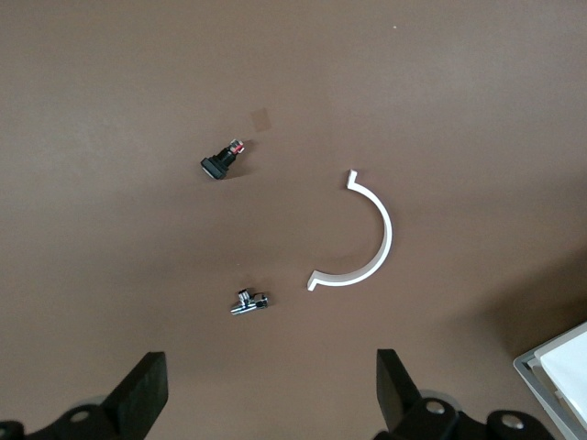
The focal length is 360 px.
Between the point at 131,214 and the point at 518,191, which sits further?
the point at 131,214

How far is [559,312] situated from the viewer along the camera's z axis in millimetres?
551

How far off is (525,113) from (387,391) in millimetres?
491

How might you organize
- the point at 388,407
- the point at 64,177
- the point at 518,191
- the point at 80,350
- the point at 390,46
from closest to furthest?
1. the point at 388,407
2. the point at 390,46
3. the point at 518,191
4. the point at 64,177
5. the point at 80,350

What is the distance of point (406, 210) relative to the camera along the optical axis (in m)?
0.52

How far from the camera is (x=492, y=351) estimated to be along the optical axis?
57.6 centimetres

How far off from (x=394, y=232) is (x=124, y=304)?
0.46 meters

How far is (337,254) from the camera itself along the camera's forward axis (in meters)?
0.55

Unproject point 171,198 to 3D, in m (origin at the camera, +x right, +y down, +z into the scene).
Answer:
(-0.190, -0.039, 0.542)

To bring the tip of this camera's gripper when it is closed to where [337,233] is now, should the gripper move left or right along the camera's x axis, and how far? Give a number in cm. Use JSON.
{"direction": "right", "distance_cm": 7.3}

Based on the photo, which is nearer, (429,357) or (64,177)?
(64,177)

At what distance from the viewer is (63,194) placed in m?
0.55

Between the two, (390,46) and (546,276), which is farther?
(546,276)

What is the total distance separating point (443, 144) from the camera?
496 millimetres

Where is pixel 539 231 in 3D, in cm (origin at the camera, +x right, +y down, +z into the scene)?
(35.9, 1.1, 52.0)

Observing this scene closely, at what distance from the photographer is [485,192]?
510mm

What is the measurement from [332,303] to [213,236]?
217mm

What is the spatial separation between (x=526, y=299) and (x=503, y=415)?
54.4 centimetres

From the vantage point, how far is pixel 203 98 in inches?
19.70

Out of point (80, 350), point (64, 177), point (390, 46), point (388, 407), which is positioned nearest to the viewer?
point (388, 407)

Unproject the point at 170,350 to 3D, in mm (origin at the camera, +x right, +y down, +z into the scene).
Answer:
(-219, 220, 613)

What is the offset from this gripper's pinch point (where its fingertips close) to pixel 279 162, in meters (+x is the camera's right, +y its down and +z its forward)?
(-0.014, -0.151, 0.353)

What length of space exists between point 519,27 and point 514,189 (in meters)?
0.21

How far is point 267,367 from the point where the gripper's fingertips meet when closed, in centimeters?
48.4

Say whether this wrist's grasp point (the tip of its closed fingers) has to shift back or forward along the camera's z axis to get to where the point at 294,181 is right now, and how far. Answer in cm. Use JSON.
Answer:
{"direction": "forward", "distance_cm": 35.9}

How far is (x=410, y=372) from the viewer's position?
0.60 m

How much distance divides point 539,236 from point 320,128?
0.36m
